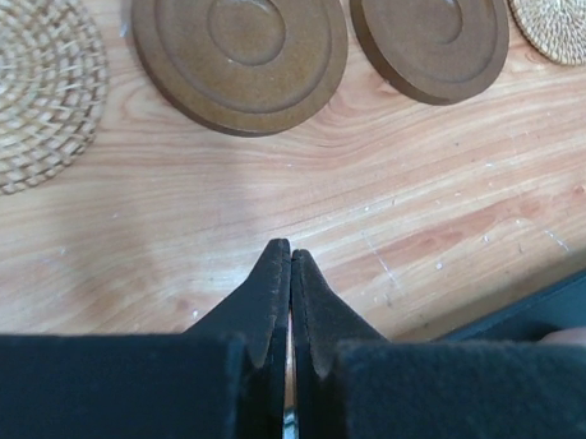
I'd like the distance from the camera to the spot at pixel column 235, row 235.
It's roughly 239 millimetres from the lens.
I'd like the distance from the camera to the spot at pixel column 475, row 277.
It's roughly 295 millimetres from the lens.
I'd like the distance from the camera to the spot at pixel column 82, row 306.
It's roughly 210 millimetres from the lens.
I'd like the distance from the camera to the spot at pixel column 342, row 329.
It's roughly 85 millimetres from the lens.
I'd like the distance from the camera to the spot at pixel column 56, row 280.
It's roughly 207 millimetres from the lens.
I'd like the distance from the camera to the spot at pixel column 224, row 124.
It's roughly 229 millimetres from the lens.
